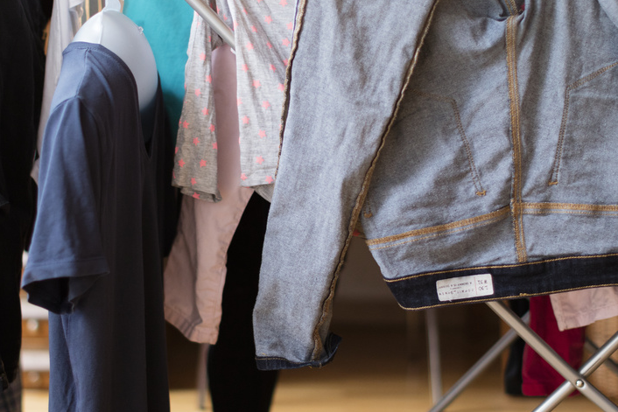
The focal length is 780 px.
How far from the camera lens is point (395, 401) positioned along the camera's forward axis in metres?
2.25

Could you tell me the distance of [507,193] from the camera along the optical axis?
3.41ft

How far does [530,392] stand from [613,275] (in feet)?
1.72

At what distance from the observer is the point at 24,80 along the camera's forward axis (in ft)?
3.92

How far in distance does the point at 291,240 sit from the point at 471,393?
4.77 ft

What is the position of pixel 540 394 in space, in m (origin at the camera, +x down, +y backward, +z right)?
(0.37, -1.49, 0.45)

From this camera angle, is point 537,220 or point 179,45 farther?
point 179,45

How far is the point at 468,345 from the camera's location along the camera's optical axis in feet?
9.14

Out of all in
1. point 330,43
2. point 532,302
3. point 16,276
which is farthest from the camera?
point 532,302

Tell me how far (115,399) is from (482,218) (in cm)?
56

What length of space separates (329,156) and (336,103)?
0.07m

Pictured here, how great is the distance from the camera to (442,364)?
8.51 feet

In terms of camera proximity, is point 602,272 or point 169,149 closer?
point 602,272

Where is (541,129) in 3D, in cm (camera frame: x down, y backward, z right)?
(-10, -104, 31)

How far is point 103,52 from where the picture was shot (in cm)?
107

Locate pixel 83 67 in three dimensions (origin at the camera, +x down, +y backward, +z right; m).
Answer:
(-0.18, -1.03, -0.30)

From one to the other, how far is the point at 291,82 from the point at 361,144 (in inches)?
4.9

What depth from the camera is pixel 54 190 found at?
36.9 inches

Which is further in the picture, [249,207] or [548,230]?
[249,207]

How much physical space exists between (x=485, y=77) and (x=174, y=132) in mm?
514

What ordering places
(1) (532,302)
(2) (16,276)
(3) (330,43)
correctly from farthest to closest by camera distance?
(1) (532,302)
(2) (16,276)
(3) (330,43)

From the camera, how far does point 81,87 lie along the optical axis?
0.99m

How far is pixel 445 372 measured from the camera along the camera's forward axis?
8.27 ft
